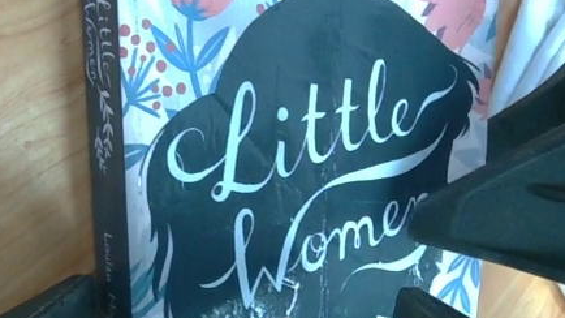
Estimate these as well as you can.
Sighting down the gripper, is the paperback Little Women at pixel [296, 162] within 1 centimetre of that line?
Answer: No
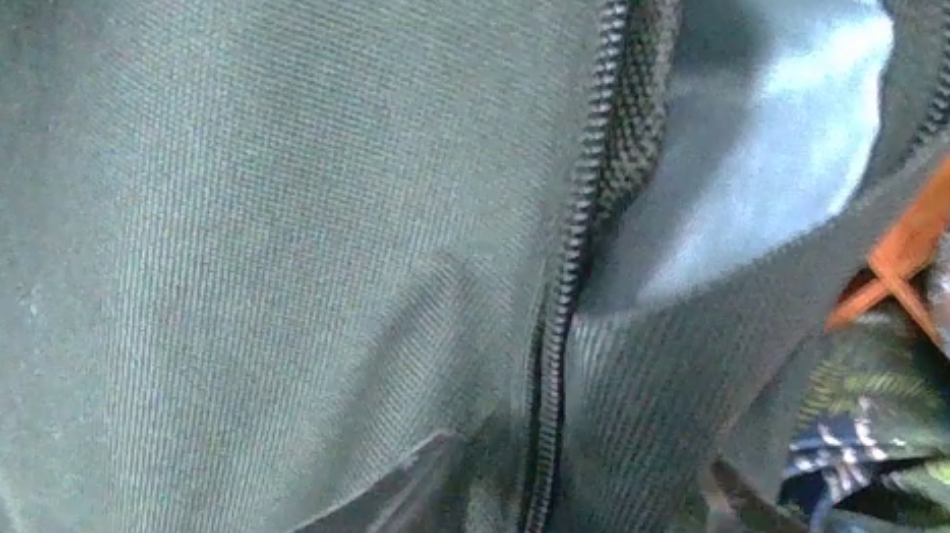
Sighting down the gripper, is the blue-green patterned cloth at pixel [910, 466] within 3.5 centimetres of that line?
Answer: No
